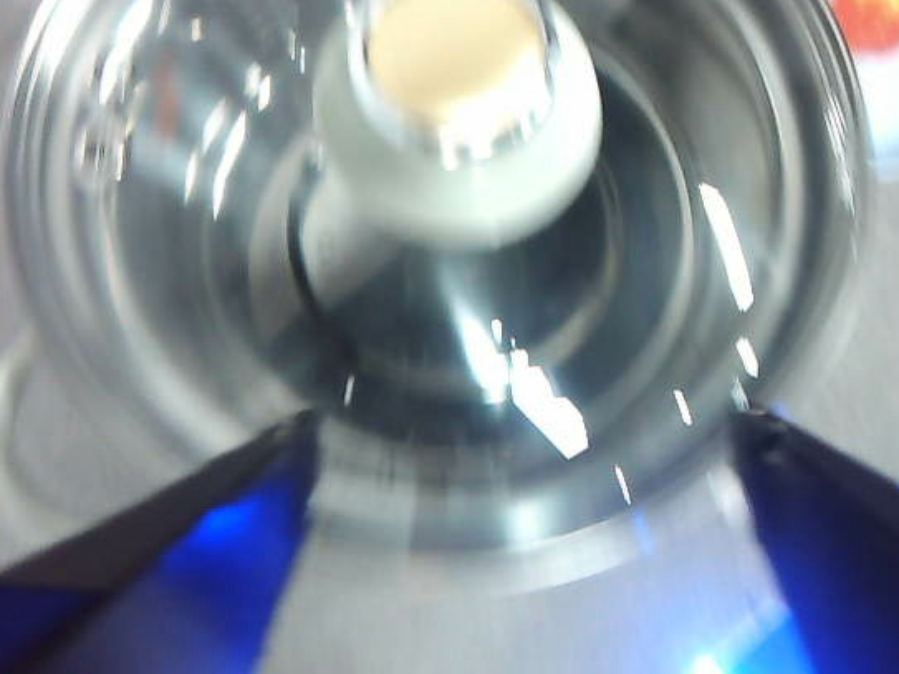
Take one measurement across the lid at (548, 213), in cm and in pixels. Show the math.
Physical size ≈ 23.5 cm
Opposite edges: (10, 213), (861, 213)
Size in the image = 861 − 10 = 851 px
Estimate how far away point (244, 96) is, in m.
0.28
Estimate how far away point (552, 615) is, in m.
0.32
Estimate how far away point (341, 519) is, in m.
0.09
